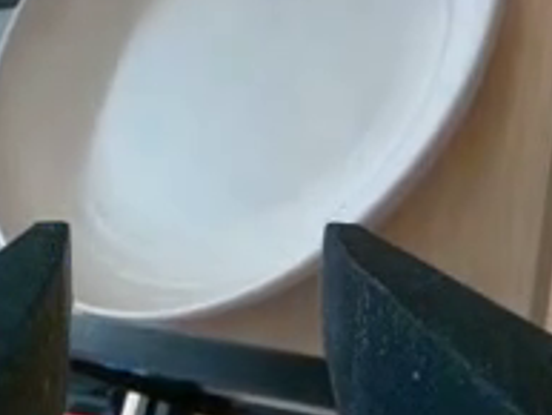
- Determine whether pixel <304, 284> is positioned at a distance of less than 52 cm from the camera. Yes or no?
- Yes
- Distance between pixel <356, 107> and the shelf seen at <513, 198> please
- Approximately 55 mm
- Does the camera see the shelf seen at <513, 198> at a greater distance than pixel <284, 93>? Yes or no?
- No
